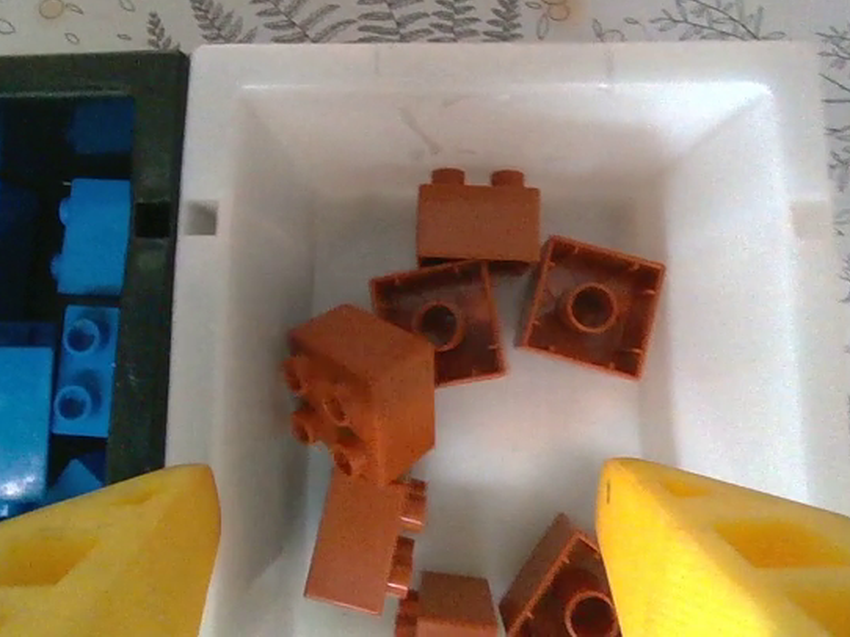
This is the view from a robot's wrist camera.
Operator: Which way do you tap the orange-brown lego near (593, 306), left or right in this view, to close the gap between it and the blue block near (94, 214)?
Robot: left
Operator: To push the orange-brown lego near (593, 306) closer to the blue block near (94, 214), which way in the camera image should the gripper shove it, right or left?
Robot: left
